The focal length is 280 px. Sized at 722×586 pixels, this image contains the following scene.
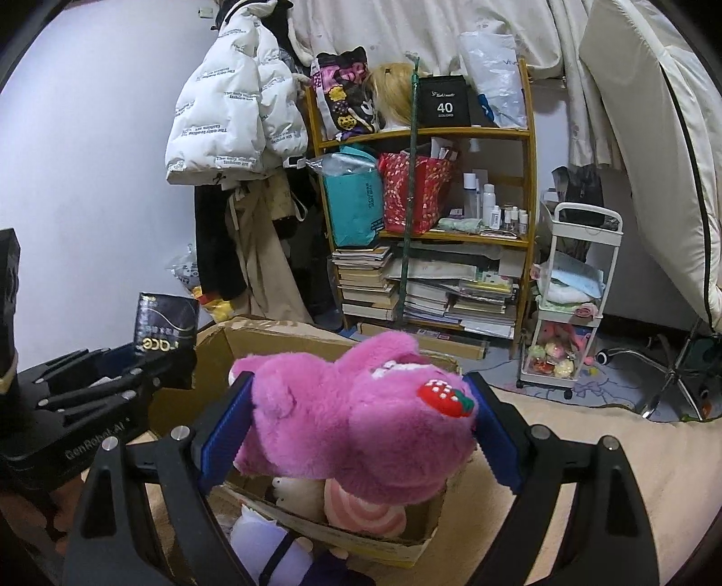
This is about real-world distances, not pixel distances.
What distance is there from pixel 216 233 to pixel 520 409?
1.00 meters

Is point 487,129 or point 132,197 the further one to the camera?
point 132,197

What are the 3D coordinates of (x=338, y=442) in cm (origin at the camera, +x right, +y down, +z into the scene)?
(-0.8, 5.1, 8.9)

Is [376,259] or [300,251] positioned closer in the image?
[376,259]

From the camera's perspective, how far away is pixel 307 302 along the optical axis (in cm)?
114.2

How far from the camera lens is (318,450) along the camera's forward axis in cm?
8.8

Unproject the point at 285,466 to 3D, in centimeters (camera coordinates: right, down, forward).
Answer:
(-2.8, 6.3, 8.8)

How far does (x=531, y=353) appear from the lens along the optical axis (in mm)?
710

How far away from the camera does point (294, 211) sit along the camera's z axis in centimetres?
101.6

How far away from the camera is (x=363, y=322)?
111.1cm

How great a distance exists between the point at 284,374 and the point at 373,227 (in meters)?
0.83

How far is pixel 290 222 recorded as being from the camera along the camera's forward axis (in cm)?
104.7

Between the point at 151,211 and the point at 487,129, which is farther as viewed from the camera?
the point at 151,211

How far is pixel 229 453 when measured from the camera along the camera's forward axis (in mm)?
74

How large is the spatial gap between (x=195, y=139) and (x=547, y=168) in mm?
1127

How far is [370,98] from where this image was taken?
764 mm

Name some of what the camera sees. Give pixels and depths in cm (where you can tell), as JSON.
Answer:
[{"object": "purple-white plush", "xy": [271, 546]}, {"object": "pink striped plush", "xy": [366, 510]}, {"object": "white plush", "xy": [298, 492], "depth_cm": 17.5}, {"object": "pink plush bear", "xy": [357, 419], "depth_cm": 9.0}, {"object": "white trolley", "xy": [569, 307], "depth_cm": 57.6}]

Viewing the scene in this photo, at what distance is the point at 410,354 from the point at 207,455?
0.09m
